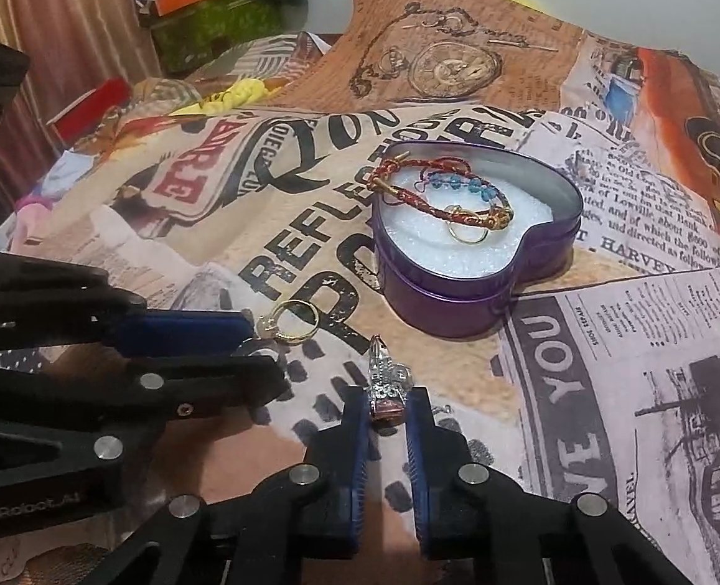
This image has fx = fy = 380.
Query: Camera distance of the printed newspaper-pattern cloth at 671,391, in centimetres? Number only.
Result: 11.6
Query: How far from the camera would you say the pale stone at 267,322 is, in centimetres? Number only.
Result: 15.5
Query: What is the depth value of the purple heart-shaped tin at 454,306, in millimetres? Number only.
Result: 139
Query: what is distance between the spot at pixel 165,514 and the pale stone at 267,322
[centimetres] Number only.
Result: 9.9
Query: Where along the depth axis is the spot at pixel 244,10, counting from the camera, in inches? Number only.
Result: 48.9
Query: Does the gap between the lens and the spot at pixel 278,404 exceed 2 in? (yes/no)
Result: Yes
